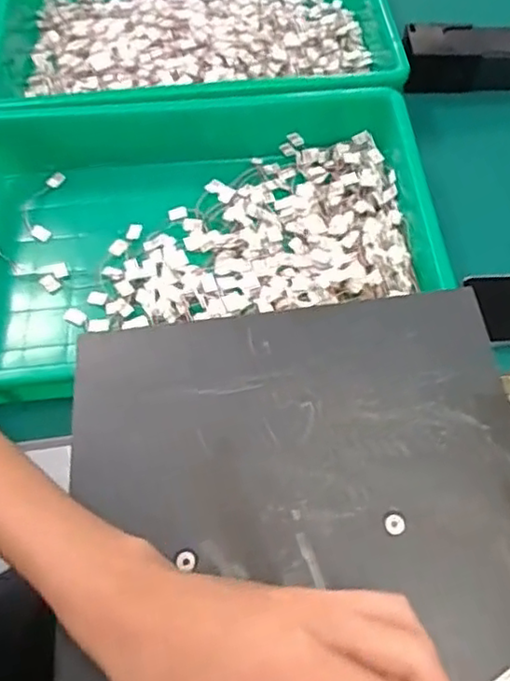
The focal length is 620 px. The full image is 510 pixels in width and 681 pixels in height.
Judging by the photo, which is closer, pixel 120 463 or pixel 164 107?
pixel 120 463

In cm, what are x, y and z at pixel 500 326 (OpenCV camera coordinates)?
(22.2, -1.4, 54.9)

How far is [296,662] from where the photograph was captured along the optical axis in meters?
0.259

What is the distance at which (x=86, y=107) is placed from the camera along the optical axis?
0.617 m

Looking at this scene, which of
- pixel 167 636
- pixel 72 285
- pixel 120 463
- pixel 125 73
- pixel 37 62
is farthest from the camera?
pixel 37 62

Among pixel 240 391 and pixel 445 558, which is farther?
pixel 240 391

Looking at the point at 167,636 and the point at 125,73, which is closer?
the point at 167,636

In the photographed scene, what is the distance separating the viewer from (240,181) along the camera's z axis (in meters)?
0.647

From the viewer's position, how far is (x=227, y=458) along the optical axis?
42.7 centimetres

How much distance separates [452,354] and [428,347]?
18mm

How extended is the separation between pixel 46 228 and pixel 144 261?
4.49 inches

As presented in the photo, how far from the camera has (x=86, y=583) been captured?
0.302 meters

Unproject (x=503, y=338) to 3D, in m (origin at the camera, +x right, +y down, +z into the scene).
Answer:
(0.224, -0.003, 0.546)

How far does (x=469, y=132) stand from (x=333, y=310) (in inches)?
15.76

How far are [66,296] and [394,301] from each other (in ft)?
1.028

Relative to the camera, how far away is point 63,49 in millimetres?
737

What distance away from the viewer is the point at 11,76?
0.739 m

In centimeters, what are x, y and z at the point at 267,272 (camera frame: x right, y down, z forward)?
(1.2, -6.6, 59.4)

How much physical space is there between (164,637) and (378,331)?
0.255m

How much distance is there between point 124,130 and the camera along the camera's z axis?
2.036 feet

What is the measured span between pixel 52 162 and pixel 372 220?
1.098 feet

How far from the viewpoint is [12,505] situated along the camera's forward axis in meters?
0.334

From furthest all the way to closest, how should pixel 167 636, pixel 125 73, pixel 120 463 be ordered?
pixel 125 73 → pixel 120 463 → pixel 167 636
